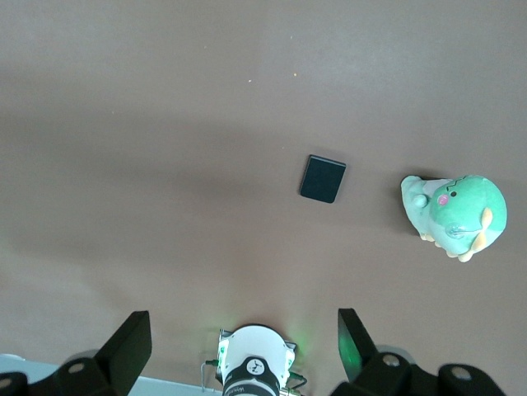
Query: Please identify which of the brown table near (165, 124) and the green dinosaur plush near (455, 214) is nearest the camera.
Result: the green dinosaur plush
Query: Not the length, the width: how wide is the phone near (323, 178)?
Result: 7 cm
